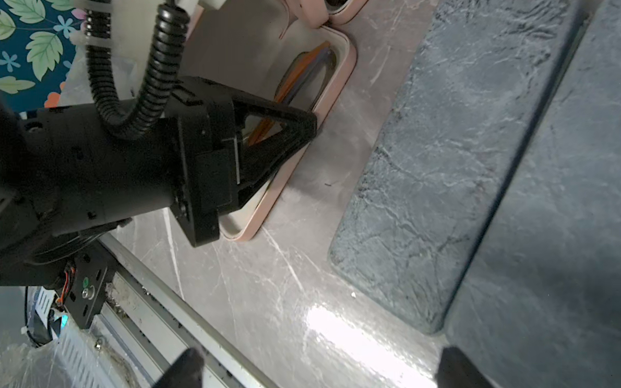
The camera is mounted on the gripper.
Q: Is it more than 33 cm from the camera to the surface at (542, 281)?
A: no
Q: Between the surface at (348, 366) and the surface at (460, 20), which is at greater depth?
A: the surface at (348, 366)
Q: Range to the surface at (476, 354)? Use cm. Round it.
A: 15 cm
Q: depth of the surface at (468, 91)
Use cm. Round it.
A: 16 cm
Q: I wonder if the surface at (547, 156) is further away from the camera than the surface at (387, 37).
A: no
